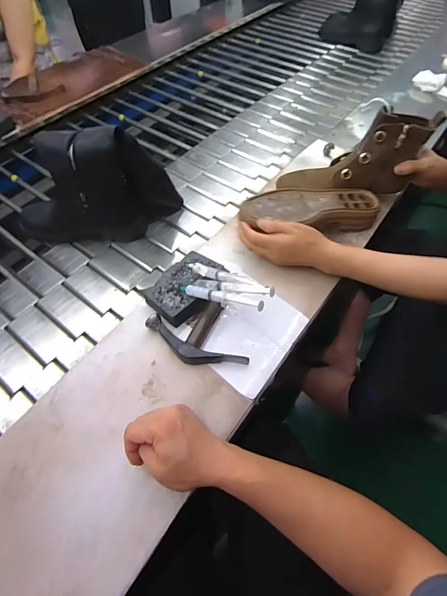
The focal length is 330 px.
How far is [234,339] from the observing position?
52.9 centimetres

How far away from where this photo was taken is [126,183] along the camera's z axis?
0.641 meters

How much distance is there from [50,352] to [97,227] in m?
0.282

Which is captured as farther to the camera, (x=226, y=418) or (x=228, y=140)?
(x=228, y=140)

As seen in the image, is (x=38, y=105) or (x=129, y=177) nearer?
(x=129, y=177)

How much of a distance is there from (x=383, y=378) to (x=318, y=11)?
1793mm

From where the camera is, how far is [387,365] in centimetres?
92.2

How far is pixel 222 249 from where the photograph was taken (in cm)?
63.8

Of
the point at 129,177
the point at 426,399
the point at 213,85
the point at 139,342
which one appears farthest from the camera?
the point at 213,85

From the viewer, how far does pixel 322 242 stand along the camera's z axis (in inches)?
21.61

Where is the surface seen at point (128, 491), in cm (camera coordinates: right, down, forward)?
(-12.2, 24.8, 41.9)

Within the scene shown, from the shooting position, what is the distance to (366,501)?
0.373 meters

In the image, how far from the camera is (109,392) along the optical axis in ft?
1.587

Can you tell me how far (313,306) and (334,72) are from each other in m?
1.104

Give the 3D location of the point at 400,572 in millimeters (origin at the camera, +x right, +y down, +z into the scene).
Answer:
(185, 288, 342)

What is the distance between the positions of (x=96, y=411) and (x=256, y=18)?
5.893 ft

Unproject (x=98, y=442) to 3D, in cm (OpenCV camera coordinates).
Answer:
(-17.2, 19.9, 44.8)

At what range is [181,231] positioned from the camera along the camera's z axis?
0.749m

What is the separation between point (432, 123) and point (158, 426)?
674mm

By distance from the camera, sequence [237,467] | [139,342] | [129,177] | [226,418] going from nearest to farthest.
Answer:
[237,467], [226,418], [139,342], [129,177]

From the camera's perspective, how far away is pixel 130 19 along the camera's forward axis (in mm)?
1525

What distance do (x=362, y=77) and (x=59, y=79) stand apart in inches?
40.37

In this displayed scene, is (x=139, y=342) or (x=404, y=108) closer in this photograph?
(x=139, y=342)
